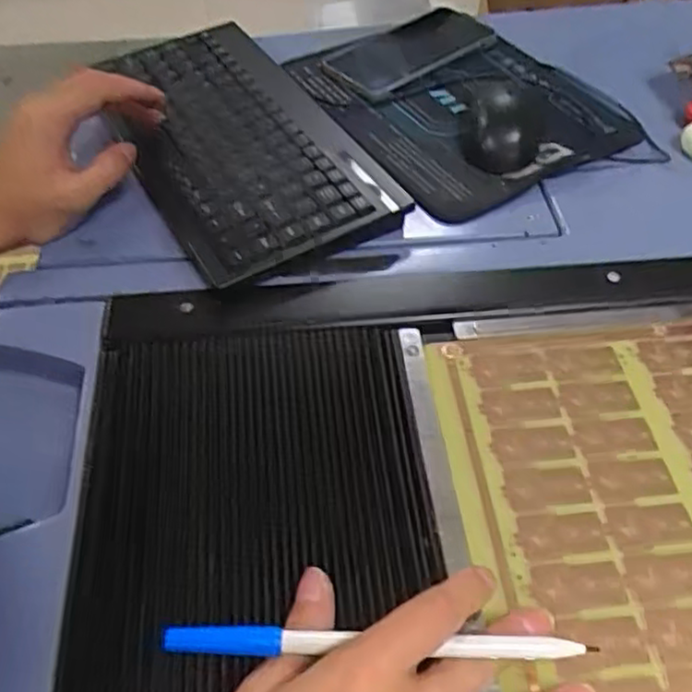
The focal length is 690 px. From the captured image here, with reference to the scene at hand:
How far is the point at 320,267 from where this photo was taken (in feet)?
1.485

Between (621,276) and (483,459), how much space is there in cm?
17.5

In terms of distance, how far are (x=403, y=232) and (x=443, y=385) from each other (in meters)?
0.129

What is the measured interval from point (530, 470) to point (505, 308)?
0.381 feet

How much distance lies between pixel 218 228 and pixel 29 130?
132mm

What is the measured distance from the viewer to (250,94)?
0.536 metres

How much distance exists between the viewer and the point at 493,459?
1.228ft

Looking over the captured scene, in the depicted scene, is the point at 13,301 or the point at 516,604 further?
the point at 13,301

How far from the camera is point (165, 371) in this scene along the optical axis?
0.408m

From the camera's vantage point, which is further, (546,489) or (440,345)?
(440,345)

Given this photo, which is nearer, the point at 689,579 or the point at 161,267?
the point at 689,579

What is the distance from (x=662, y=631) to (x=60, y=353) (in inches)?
13.83

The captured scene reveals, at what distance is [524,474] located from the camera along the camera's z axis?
366mm

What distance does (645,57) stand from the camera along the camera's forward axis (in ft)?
2.342

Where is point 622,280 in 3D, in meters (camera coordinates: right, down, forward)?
(0.183, -0.044, 0.457)

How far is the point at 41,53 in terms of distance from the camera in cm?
105.2

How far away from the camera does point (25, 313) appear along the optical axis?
42.7 centimetres

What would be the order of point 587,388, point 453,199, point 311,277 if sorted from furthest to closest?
point 453,199, point 311,277, point 587,388

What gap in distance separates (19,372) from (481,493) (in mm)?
286

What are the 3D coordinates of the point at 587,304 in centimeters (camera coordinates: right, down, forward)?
(15.4, -2.7, 44.2)

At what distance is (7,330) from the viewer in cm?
41.8

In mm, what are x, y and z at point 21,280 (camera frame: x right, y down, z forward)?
(-210, -42, 446)

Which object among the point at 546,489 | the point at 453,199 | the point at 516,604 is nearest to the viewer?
the point at 516,604
